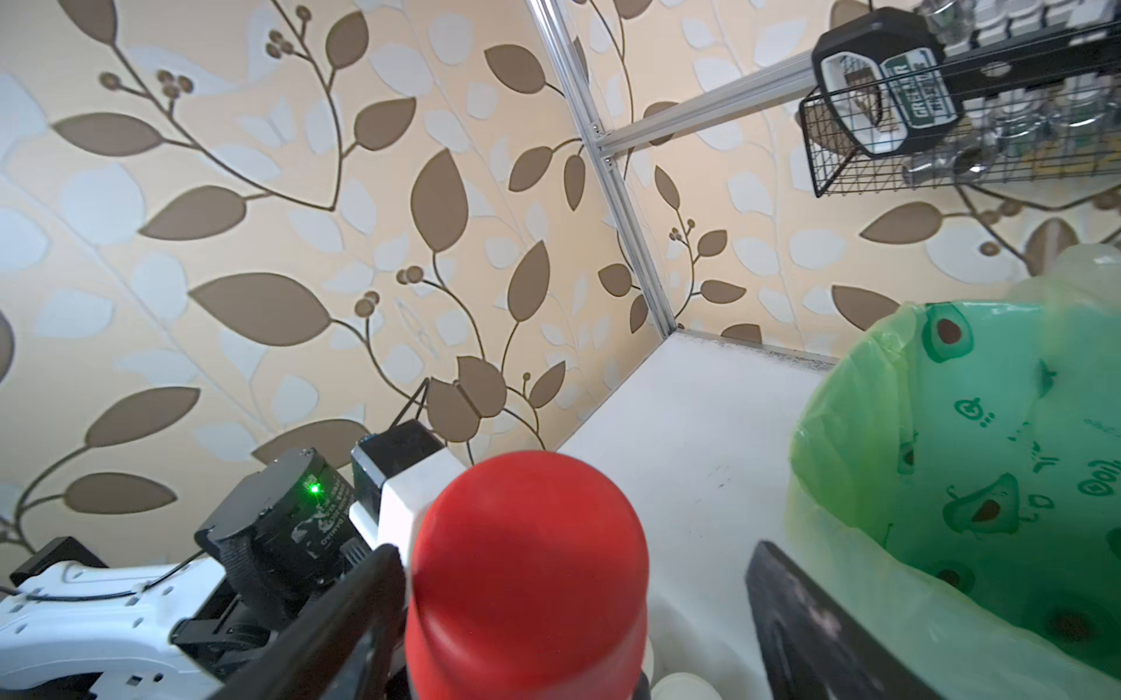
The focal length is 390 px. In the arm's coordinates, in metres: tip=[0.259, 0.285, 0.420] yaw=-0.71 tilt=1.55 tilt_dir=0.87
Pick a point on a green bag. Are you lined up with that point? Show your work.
Green bag: at (955, 448)
Where the gripper would land if lowered straight down: (581, 578)
Offset right in the picture ≈ 0.223 m
Offset up in the picture ≈ 0.197 m
Picture right, in the arm's axes = (cos(yaw), sin(yaw)) = (cos(-0.71), sin(-0.71)) = (0.758, -0.652)
Picture up, in the arm's axes = (-sin(yaw), cos(yaw)) = (0.652, 0.758)
Move = offset right × picture right + offset up × picture up = 0.223 × (0.758, -0.652) + 0.197 × (0.652, 0.758) = (0.297, 0.004) m
Target = tip + move = (0.259, 0.285) + (0.297, 0.004) = (0.556, 0.289) m
Distance to move = √(0.297² + 0.004²) = 0.297 m
Lined up (within 0.02 m)? 0.297 ≥ 0.02, so no
